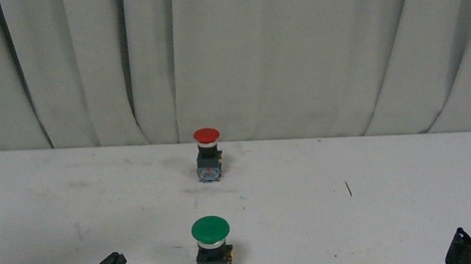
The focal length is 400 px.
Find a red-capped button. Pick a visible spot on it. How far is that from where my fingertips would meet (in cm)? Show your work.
Where the fingertips would meet: at (271, 254), depth ≈ 10.0 cm
Red-capped button: at (205, 135), depth ≈ 57.2 cm
Forward = object depth − fingertip depth = 57.2 − 10.0 = 47.2 cm
Right of the fingertips ≈ -5.8 cm
Down from the fingertips ≈ -6.4 cm
Distance = √(forward² + right² + down²) = √(47.2² + (-5.8)² + (-6.4)²) = 48.0 cm
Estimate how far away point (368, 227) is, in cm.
50.6
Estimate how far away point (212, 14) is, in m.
0.567
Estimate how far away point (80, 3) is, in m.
0.545
